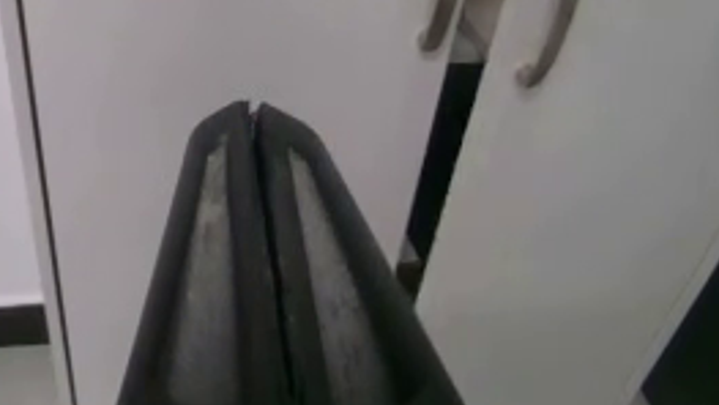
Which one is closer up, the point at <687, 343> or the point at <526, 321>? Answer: The point at <526, 321>.
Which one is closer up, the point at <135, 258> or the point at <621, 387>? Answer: The point at <135, 258>.
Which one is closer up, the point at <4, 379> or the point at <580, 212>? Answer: The point at <580, 212>.
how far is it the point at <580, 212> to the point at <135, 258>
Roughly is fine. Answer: 14 in.
